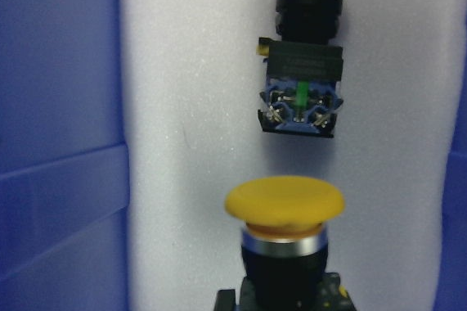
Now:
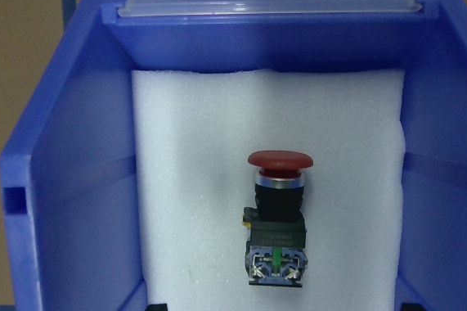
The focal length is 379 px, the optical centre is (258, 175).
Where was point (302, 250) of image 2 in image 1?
[336, 85]
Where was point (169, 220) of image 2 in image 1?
[160, 62]
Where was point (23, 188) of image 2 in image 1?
out of view
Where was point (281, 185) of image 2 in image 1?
out of view
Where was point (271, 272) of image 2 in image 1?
[292, 116]
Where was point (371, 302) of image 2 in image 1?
[415, 183]
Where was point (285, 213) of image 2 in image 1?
[315, 32]
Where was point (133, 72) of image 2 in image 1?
out of view
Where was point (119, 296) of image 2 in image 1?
[88, 135]
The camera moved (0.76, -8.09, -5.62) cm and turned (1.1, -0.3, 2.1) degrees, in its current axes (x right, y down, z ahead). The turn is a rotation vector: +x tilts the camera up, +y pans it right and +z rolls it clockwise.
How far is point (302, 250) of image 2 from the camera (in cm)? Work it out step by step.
Same point in image 1: (336, 85)
Lens distortion: small
Without the rotation = (336, 85) rotated by (-1.1, 0.3, -2.1) degrees = (335, 90)
Disparity in y = 90 - 250 = -160 px
Pixels from centre = 90 - 175 = -85 px
Depth = (focal length * move down - pixels from centre * move ahead) / disparity = (379 * (-8.09) - (-85) * (-5.62)) / (-160) = (-3066.11 - 477.7) / (-160) = -3543.81 / (-160) = 22.1 cm
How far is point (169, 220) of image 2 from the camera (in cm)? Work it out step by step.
Same point in image 1: (160, 62)
Lens distortion: small
Without the rotation = (160, 62) rotated by (-1.1, 0.3, -2.1) degrees = (159, 74)
Disparity in y = 74 - 220 = -146 px
Pixels from centre = 74 - 175 = -101 px
Depth = (focal length * move down - pixels from centre * move ahead) / disparity = (379 * (-8.09) - (-101) * (-5.62)) / (-146) = (-3066.11 - 567.62) / (-146) = -3633.73 / (-146) = 24.9 cm
